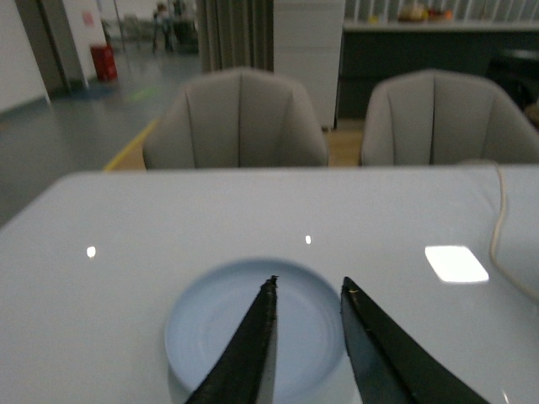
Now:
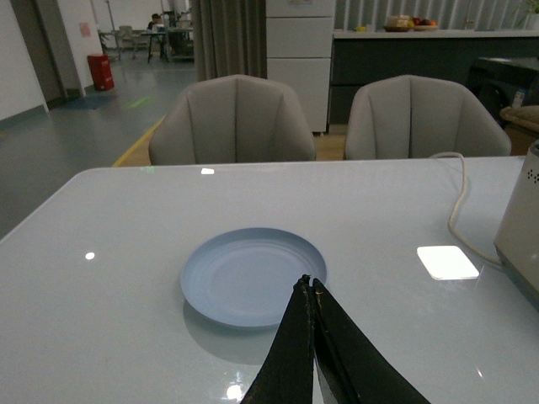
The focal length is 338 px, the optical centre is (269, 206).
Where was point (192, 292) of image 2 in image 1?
[179, 346]
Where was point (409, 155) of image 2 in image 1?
[431, 160]
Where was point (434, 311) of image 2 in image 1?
[486, 381]
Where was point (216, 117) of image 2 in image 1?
[217, 116]
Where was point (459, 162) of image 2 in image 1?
[495, 173]
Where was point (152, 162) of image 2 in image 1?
[146, 166]
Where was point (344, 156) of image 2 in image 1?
[360, 161]
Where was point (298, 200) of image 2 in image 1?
[309, 218]
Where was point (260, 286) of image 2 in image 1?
hidden
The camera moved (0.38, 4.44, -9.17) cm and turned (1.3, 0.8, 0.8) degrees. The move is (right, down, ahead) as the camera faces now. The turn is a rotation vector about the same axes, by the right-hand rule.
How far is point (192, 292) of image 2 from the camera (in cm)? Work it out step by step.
Same point in image 1: (179, 346)
Lens distortion: small
With the camera's turn undone = (179, 346) rotated by (-1.3, -0.8, -0.8) degrees = (175, 357)
Parallax in y = 357 − 292 = 65 px
Pixels from centre = 357 − 206 = 151 px
Depth = (focal length × move down − pixels from centre × move ahead) / parallax = (338 × 4.44 − 151 × (-9.17)) / 65 = (1500.72 − (-1384.67)) / 65 = 2885.39 / 65 = 44.4 cm
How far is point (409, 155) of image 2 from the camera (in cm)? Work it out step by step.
Same point in image 1: (431, 160)
Lens distortion: small
With the camera's turn undone = (431, 160) rotated by (-1.3, -0.8, -0.8) degrees = (424, 166)
Parallax in x = 424 − 409 = 15 px
Pixels from centre = 424 − 269 = 155 px
Depth = (focal length × move right − pixels from centre × move ahead) / parallax = (338 × 0.38 − 155 × (-9.17)) / 15 = (128.44 − (-1421.35)) / 15 = 1549.79 / 15 = 103.3 cm
